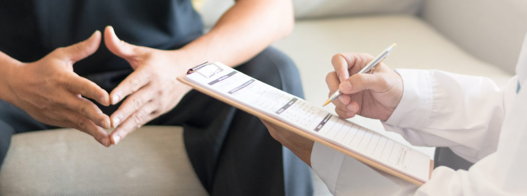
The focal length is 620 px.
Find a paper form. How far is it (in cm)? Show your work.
Position in the image: (313, 120)
Edges: (197, 71), (429, 170)
Size in the image = sqrt((429 - 197)^2 + (170 - 71)^2) = 252 px
True size: about 29.1 cm
Distance from the camera = focal length * true size / size in the image = 620 * 29.1 / 252 = 71.6 cm
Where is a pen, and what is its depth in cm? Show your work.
Position in the image: (365, 69)
Edges: (322, 106), (396, 44)
Size in the image = sqrt((396 - 322)^2 + (106 - 44)^2) = 97 px
True size: about 12.2 cm
Distance from the camera = focal length * true size / size in the image = 620 * 12.2 / 97 = 78.0 cm
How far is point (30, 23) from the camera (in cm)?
93.0
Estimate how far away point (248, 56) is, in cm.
96.6
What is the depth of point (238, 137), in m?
0.930
